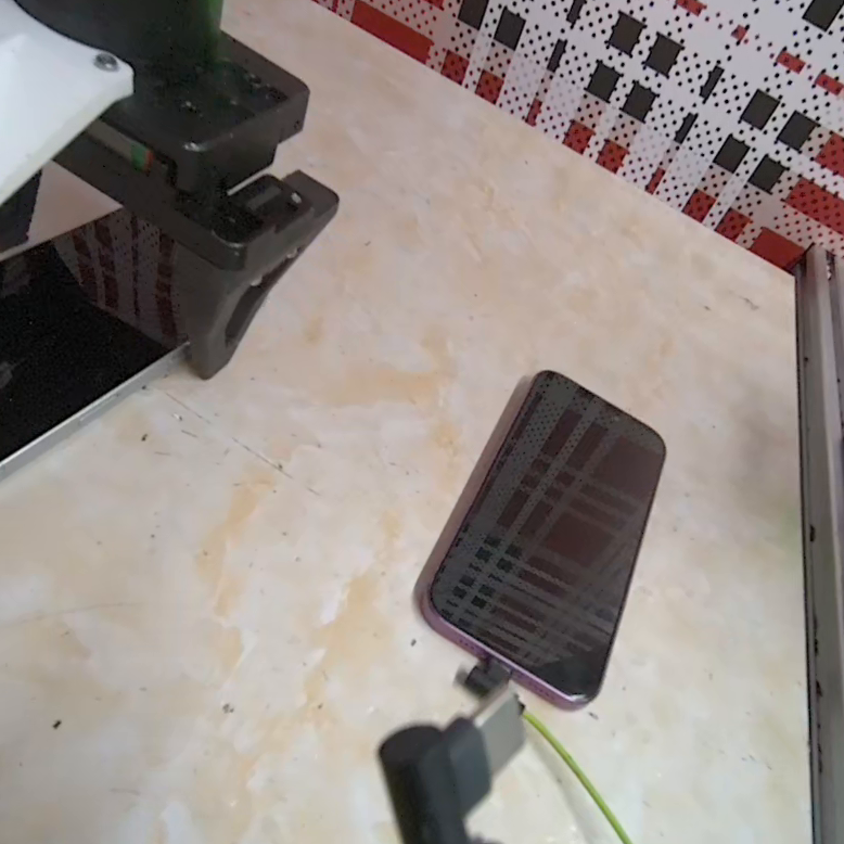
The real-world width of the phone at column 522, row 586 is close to 7 centimetres.
